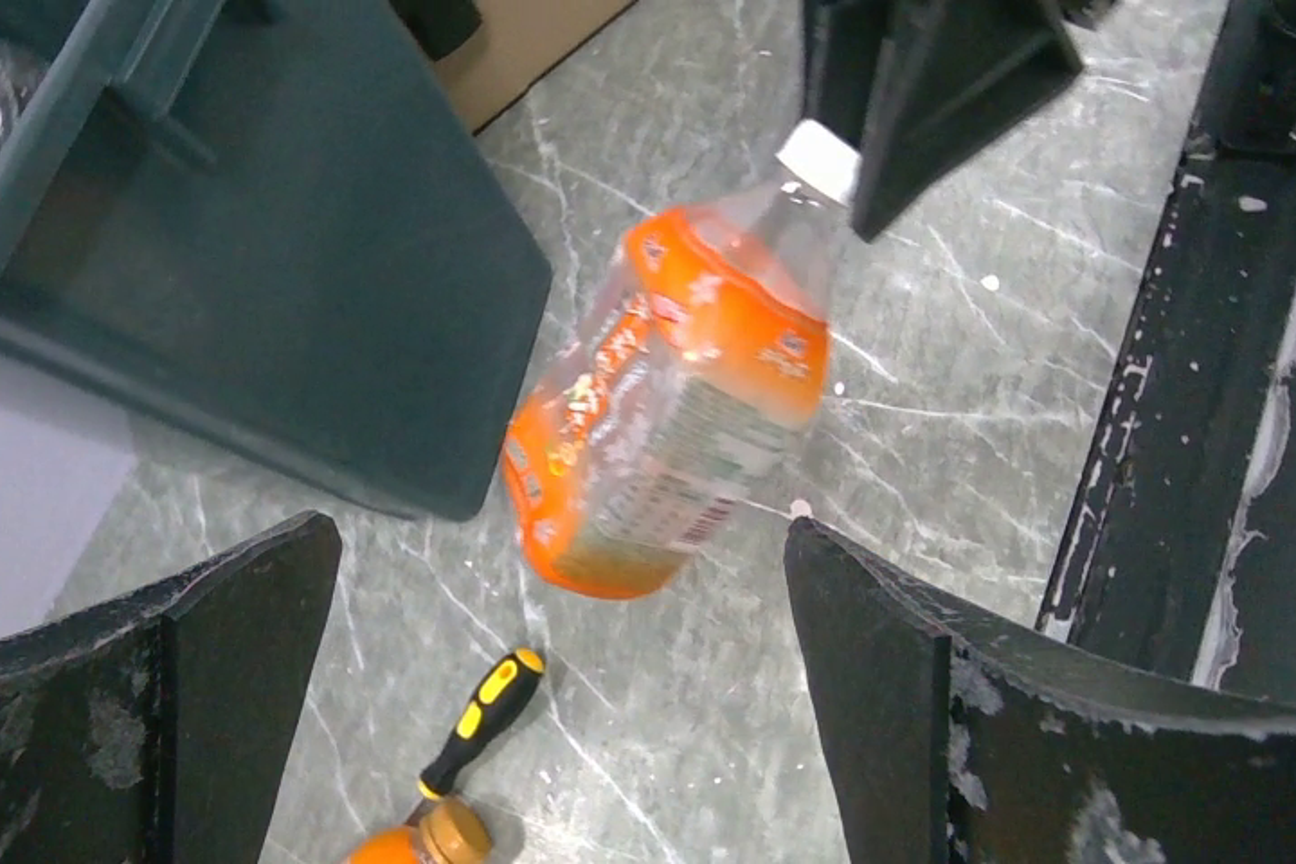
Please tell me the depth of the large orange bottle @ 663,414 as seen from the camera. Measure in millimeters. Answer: It's 265 mm away.
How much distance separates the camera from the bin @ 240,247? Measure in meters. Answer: It's 0.319 m away.
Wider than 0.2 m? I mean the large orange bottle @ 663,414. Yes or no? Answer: No.
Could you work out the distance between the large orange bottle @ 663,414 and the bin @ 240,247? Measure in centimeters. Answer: approx 19.1 cm
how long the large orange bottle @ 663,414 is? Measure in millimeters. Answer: Looks like 189 mm.
